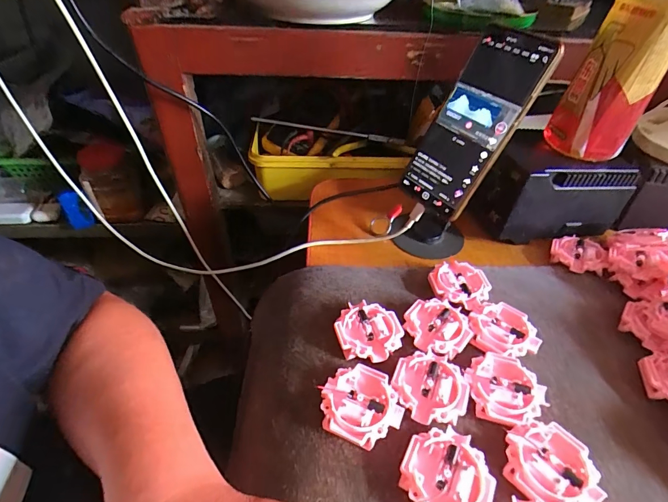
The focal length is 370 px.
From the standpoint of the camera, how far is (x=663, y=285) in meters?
0.34

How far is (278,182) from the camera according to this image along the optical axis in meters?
0.55

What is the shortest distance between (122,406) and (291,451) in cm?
11.0

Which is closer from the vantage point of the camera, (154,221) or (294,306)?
(294,306)

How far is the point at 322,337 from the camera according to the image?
0.31m

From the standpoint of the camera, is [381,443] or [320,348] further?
[320,348]

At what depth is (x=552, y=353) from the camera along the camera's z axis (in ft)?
1.00

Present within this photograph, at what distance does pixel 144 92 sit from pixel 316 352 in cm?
35.3

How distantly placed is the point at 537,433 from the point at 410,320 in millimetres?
116

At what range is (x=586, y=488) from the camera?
22.3 centimetres

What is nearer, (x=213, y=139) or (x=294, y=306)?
(x=294, y=306)

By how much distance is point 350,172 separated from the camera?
0.54 m

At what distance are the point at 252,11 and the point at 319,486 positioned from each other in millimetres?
456

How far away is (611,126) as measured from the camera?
1.223ft

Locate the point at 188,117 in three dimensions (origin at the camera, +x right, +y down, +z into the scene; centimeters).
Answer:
(-17.6, -16.1, 45.2)

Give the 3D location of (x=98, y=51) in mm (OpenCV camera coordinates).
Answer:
(-248, -210, 396)

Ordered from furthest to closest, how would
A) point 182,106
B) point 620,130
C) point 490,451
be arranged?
1. point 182,106
2. point 620,130
3. point 490,451

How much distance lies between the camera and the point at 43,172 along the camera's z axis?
698 mm

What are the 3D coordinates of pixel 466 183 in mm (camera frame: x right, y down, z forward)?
(122, -62, 346)

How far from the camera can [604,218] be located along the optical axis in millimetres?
415

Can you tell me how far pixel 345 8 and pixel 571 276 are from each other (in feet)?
1.16

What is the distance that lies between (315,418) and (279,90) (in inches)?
20.30

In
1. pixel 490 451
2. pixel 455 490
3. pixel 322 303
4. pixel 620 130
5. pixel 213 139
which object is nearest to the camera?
pixel 455 490
